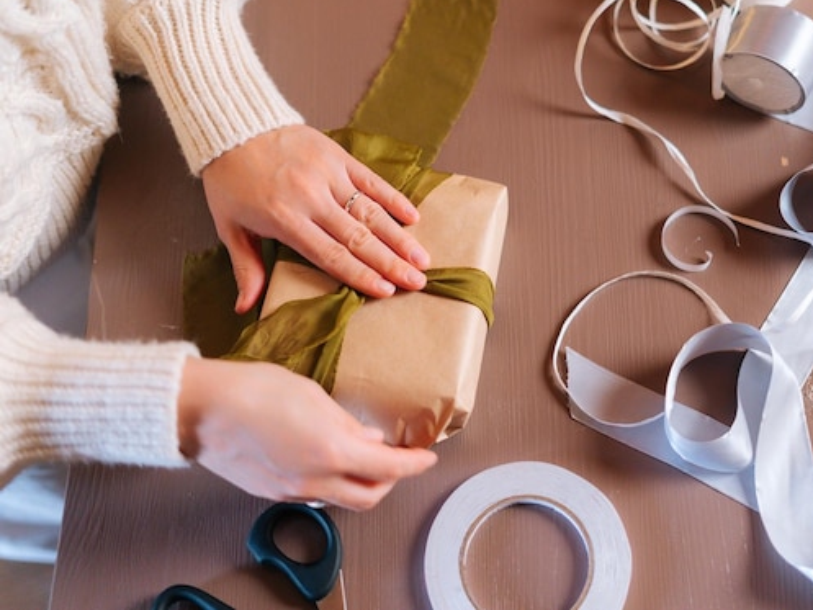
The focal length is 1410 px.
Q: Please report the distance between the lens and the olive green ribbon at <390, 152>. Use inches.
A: Approximately 41.6 in.
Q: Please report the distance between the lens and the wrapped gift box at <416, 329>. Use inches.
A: Approximately 38.0 in.
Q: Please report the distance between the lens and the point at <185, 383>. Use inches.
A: Approximately 36.6 in.
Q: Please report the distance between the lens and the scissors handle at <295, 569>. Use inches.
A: Approximately 37.1 in.
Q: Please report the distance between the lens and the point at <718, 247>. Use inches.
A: Approximately 41.3 in.
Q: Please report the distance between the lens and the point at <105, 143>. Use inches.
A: Approximately 42.5 in.
